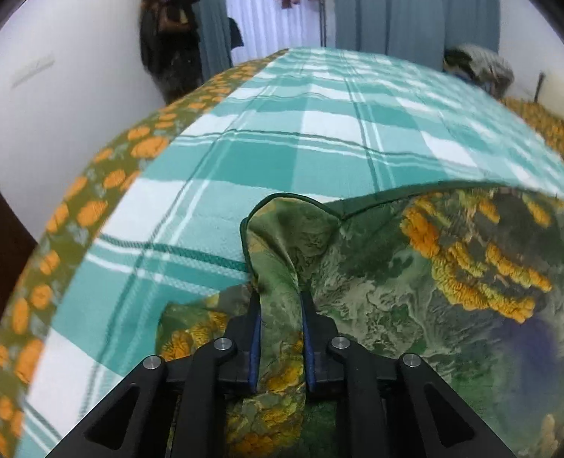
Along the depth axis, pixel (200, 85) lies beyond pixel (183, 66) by 0.32 m.
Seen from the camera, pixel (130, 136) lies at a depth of 0.26 m.
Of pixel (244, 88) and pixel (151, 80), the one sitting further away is pixel (151, 80).
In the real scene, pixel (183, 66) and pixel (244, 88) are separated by 1.82 m, point to point.
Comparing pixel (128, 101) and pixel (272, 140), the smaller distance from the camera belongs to pixel (272, 140).
